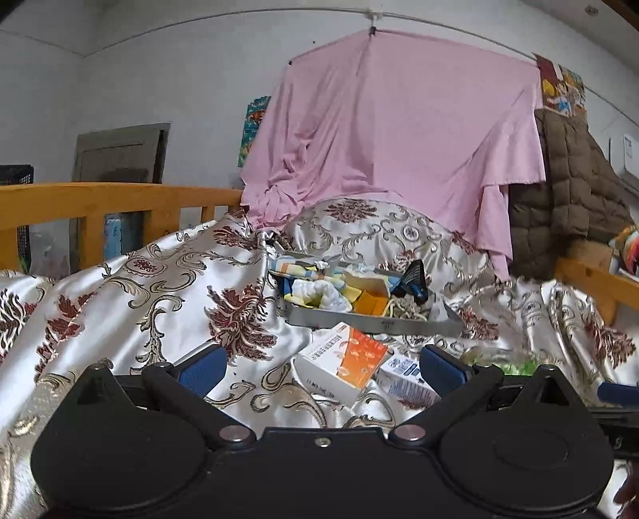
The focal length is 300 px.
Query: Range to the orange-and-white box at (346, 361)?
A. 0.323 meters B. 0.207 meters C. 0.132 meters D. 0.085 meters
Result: A. 0.323 meters
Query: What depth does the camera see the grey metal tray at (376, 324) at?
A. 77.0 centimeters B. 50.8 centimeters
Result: B. 50.8 centimeters
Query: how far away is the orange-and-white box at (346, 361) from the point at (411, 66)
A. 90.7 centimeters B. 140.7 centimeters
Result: B. 140.7 centimeters
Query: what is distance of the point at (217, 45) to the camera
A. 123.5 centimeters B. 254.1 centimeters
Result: A. 123.5 centimeters
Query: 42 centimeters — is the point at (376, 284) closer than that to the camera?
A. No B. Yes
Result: A. No
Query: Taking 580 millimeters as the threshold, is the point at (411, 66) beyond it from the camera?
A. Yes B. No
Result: A. Yes
